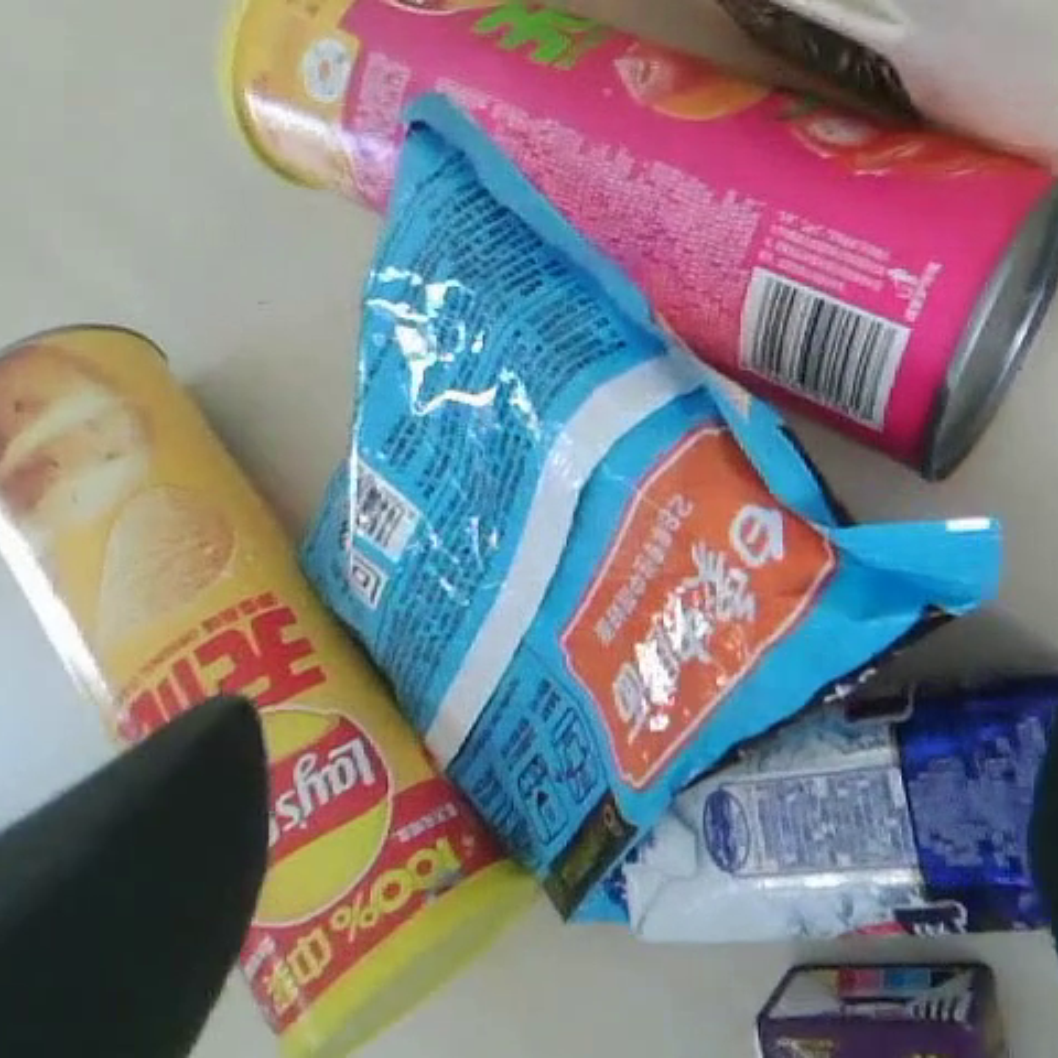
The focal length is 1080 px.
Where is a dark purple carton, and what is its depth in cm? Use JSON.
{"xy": [935, 1008], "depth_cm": 23.4}
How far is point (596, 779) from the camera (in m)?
0.237
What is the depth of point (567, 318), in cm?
21.6
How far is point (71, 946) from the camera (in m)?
0.083
